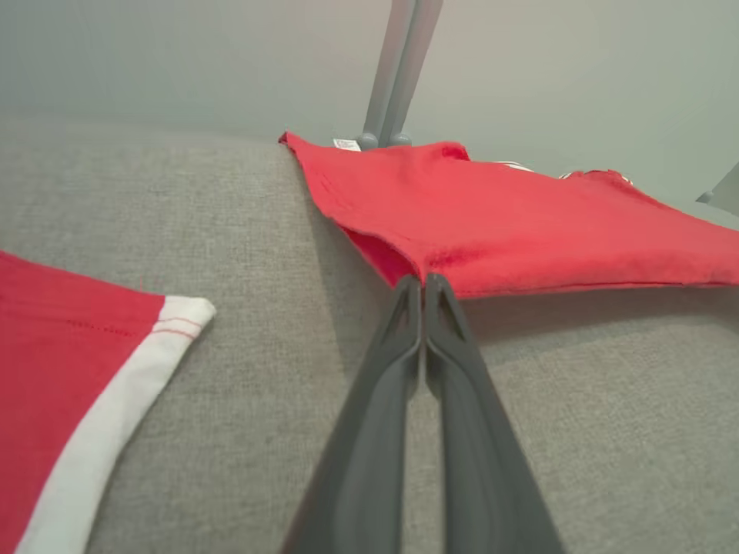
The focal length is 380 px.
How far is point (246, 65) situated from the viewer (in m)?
0.50

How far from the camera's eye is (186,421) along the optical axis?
0.13 meters

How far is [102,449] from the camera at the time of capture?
0.12 meters

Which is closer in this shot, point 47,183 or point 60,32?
point 47,183

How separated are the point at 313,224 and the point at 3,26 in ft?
1.61

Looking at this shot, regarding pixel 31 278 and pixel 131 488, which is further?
pixel 31 278

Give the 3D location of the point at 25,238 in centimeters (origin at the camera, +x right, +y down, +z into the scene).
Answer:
(-14.9, -1.7, 17.3)

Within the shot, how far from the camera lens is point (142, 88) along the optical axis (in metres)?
0.50

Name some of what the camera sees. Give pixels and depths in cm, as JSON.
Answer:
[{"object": "metal post", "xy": [399, 70], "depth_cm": 55.8}]

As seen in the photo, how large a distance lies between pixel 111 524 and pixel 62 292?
0.09m

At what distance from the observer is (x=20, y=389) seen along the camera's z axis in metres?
0.13

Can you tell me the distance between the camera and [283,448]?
134mm

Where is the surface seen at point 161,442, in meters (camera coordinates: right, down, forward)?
(-0.067, 0.053, 0.128)

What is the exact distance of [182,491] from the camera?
12.0 cm

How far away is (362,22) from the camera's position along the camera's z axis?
491mm

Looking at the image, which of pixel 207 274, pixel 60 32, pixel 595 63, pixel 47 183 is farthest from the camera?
pixel 595 63

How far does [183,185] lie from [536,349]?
0.22m

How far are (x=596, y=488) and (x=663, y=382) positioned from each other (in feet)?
0.29
